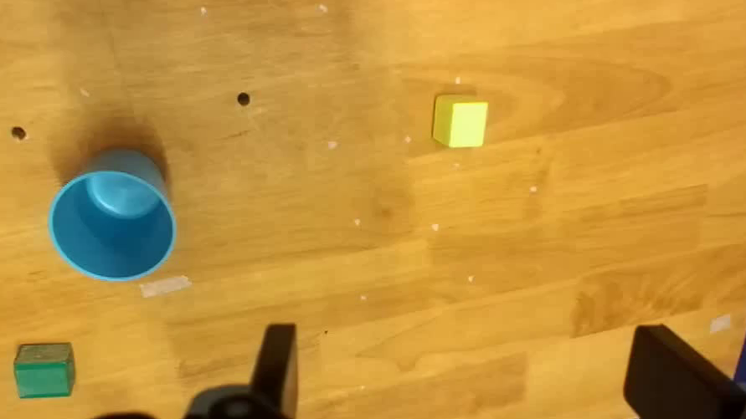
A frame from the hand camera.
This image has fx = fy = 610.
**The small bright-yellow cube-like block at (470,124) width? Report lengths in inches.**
1.7 in

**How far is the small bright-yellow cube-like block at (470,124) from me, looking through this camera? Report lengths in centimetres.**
49.2 cm

